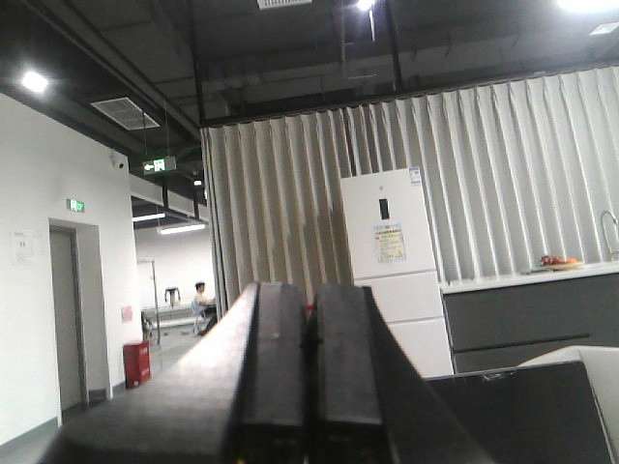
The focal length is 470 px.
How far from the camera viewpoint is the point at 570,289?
3.414 meters

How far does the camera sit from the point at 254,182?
4.317 m

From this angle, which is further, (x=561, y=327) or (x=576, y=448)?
(x=561, y=327)

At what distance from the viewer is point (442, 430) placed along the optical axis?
0.070m

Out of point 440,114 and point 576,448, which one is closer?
point 576,448

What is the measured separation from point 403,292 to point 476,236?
43.42 inches

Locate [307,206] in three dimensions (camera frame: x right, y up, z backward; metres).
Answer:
(-0.029, 0.037, -4.255)

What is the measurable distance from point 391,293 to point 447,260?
3.127ft

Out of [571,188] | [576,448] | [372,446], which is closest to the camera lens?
[372,446]

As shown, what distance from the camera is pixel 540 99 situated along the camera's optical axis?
409.8 centimetres

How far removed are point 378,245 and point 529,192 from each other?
5.111ft

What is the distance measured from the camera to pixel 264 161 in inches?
170.45

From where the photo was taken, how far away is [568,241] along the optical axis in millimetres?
3976

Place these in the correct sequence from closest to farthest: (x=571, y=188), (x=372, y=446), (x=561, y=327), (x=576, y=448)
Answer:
(x=372, y=446), (x=576, y=448), (x=561, y=327), (x=571, y=188)

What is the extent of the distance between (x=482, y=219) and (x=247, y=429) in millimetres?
4269

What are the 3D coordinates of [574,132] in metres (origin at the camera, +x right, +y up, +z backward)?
(2.221, 0.654, -4.030)

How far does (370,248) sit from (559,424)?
8.559 ft

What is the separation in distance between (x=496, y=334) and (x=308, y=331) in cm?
369.7

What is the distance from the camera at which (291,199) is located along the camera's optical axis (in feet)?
14.022

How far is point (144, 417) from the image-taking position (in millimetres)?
70

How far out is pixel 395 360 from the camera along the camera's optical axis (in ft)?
0.279

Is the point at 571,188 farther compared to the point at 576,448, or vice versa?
the point at 571,188

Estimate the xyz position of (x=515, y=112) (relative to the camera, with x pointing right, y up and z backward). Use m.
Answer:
(1.772, 0.844, -4.115)
